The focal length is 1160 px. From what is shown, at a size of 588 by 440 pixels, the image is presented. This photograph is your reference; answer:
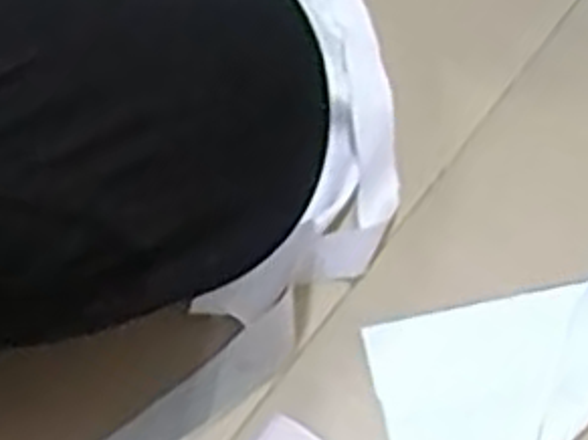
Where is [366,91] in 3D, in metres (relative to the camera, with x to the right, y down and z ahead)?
(0.032, -0.057, 0.515)

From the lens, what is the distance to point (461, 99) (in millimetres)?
559

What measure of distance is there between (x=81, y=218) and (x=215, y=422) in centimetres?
12.7

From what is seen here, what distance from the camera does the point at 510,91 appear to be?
21.98 inches

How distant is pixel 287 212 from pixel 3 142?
9.1cm

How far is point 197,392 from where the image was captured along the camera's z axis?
455 mm

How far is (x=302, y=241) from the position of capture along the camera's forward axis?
47.8 cm

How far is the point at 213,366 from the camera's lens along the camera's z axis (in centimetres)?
45.8

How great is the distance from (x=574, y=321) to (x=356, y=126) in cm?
12.6

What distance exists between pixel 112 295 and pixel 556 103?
0.264 metres

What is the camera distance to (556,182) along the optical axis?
1.725 feet

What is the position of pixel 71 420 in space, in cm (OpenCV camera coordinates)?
(-8.3, 7.5, 45.7)

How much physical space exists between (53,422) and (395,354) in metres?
0.132

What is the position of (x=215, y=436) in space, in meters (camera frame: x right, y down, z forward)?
(-0.029, 0.081, 0.446)

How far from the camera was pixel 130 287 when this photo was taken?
379 millimetres

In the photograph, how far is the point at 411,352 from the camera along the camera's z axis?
466 mm

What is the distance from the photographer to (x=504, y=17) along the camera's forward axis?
570mm
